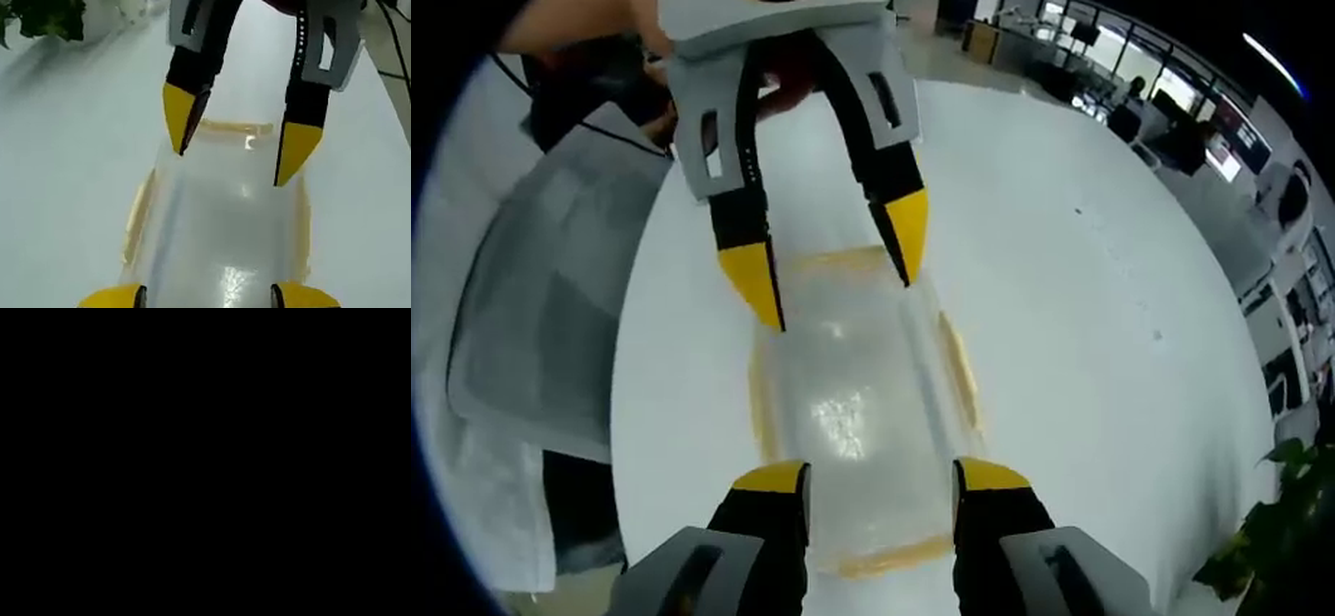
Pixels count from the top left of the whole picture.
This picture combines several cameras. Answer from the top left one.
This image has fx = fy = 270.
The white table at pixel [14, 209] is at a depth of 269 mm.
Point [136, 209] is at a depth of 250 mm.
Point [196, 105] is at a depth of 152 mm.
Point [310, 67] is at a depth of 117 mm.
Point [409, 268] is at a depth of 185 mm.
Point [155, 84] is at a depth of 377 mm.
